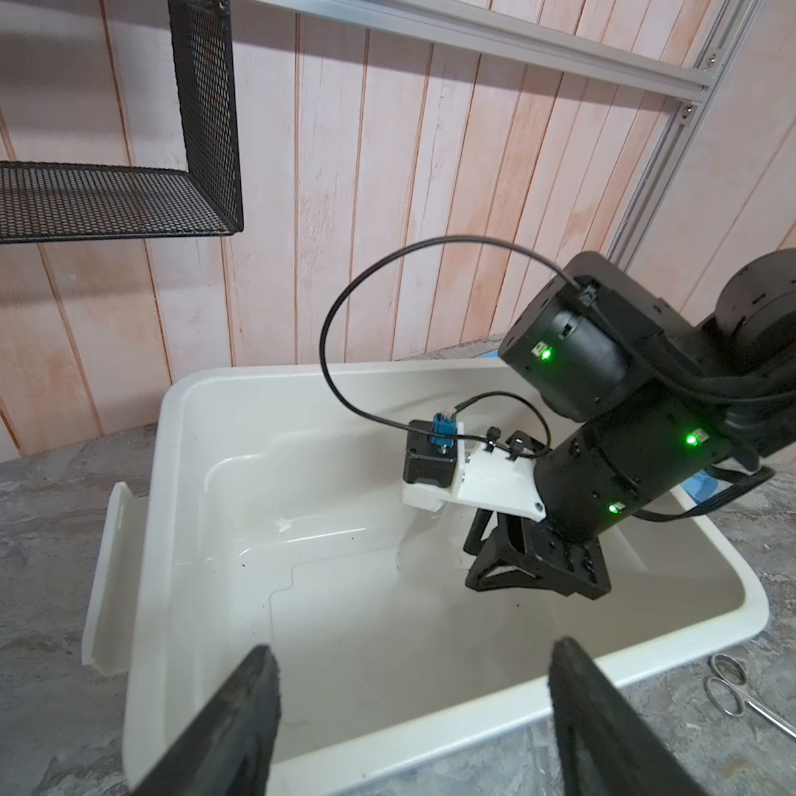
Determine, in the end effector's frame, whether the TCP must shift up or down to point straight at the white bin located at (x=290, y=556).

To aim directly at the white bin located at (x=290, y=556), the end effector must shift, in its own frame, down.

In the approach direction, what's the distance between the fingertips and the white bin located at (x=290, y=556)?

In the gripper's forward direction, the gap from the tips to the white bin located at (x=290, y=556) measures 24.1 centimeters.

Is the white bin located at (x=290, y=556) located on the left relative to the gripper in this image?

yes

